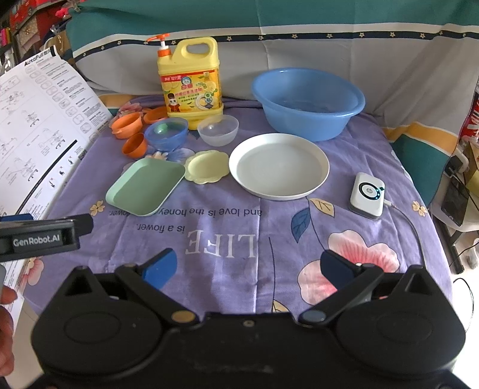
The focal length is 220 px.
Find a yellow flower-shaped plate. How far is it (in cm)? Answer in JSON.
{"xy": [207, 165], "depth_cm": 44.2}
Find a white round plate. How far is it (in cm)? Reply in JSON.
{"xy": [280, 166], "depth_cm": 43.0}
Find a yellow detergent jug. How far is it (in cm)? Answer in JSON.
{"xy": [192, 84], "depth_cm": 47.1}
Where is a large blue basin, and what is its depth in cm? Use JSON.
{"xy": [308, 102], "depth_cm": 59.3}
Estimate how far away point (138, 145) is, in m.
0.48
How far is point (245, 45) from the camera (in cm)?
52.6
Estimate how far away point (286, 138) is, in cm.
47.3
